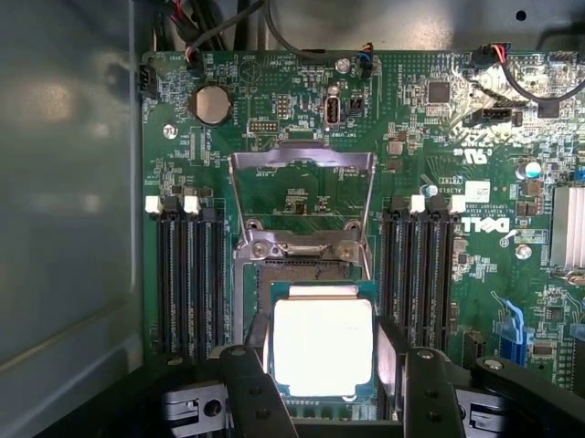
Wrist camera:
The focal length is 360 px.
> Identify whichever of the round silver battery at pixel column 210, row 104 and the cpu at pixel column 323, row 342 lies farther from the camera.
the round silver battery
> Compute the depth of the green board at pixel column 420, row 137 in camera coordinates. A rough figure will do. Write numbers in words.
nineteen centimetres
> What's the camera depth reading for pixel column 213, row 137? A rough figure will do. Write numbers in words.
twenty centimetres
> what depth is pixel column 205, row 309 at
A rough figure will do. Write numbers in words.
twenty centimetres
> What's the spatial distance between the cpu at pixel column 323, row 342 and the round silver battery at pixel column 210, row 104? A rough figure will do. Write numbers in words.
thirteen centimetres
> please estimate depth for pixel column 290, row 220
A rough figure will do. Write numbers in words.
twenty centimetres
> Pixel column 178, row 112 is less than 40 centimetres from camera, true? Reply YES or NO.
YES
